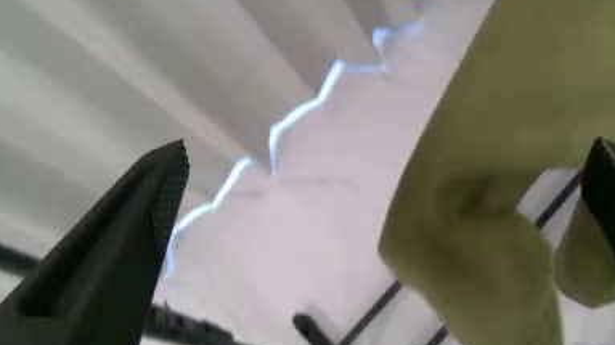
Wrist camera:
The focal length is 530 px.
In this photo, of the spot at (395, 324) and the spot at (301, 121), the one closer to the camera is the spot at (395, 324).
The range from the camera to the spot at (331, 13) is 1.30 meters.
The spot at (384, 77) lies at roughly 1.41 meters from the camera.
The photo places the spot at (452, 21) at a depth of 1.39 meters.
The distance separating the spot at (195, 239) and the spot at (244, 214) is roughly 0.16 meters.
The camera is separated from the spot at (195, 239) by 1.45 meters.
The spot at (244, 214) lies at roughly 1.41 meters from the camera.
